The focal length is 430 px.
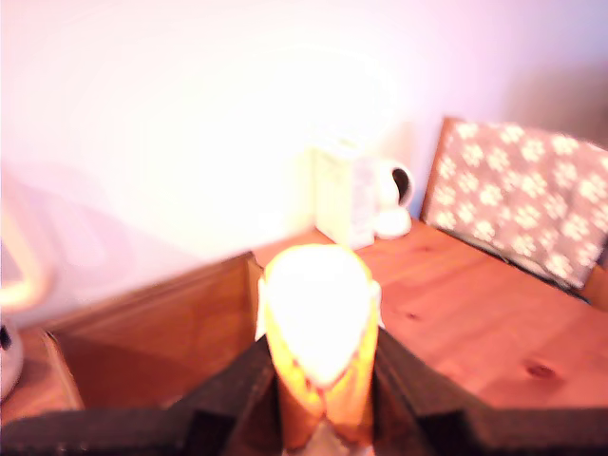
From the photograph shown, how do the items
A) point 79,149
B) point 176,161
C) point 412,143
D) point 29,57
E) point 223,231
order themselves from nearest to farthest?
point 29,57
point 79,149
point 176,161
point 223,231
point 412,143

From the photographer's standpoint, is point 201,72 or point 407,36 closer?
point 201,72

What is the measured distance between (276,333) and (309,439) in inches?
0.88

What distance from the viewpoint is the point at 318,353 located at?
87mm

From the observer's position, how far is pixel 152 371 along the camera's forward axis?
346 millimetres

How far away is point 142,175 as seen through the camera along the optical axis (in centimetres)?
53.5

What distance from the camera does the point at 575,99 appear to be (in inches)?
40.06

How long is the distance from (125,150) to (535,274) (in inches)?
22.95

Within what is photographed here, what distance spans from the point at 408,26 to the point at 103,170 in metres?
0.493

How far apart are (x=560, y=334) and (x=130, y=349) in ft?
1.528

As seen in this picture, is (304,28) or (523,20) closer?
(304,28)

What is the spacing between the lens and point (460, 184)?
70.2 cm

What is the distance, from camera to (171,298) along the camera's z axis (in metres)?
0.324

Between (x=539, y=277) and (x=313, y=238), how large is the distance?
341 millimetres

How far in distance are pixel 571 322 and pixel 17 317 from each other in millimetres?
663

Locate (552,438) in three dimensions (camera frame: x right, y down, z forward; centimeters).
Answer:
(3.1, 2.6, 5.4)

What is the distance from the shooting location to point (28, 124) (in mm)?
449

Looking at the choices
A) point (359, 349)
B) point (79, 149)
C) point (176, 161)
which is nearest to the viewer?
point (359, 349)

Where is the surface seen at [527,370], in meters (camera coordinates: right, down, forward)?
(0.233, 0.147, 0.456)

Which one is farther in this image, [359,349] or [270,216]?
[270,216]

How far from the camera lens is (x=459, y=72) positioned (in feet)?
2.524

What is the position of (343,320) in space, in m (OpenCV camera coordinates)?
(0.008, 0.019, 0.093)

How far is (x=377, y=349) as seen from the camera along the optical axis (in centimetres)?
10.2
